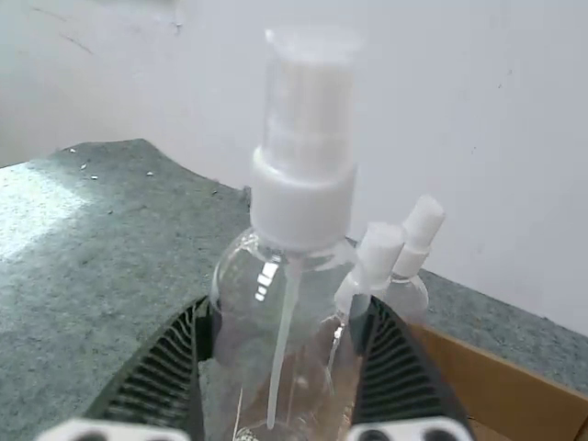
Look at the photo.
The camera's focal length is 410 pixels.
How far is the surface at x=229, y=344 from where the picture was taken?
11.9 cm

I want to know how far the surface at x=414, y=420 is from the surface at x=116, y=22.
65.4 cm

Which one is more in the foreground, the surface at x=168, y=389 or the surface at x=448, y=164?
the surface at x=168, y=389

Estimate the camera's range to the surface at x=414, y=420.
7.9 cm

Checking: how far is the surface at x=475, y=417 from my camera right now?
26.1 cm

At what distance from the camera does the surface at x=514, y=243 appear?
36.0 cm

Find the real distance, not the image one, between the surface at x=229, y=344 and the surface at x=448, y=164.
30.7 cm

